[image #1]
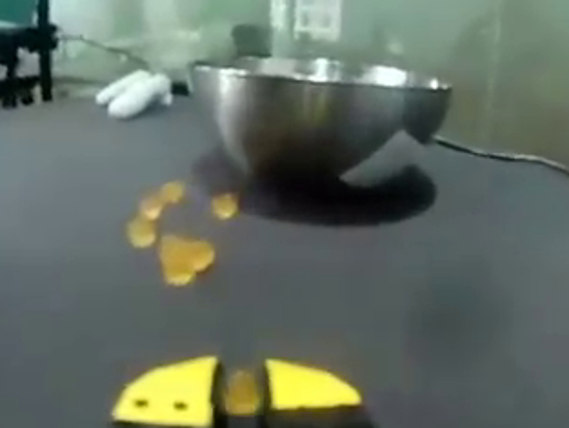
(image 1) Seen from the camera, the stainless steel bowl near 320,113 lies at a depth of nineteen centimetres.
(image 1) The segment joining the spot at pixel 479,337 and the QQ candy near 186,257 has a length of fourteen centimetres.
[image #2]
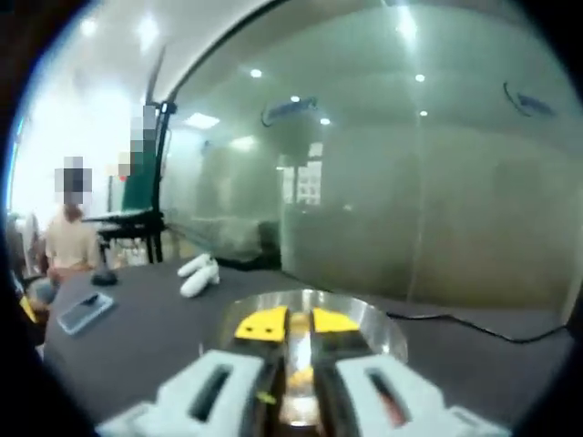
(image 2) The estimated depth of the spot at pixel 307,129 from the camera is fifty-two centimetres.
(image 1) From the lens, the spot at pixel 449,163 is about thirty-nine centimetres away.
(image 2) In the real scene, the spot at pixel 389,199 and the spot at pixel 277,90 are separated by fifty-four centimetres, point to point.
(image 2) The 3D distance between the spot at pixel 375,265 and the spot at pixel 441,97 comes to forty-five centimetres.
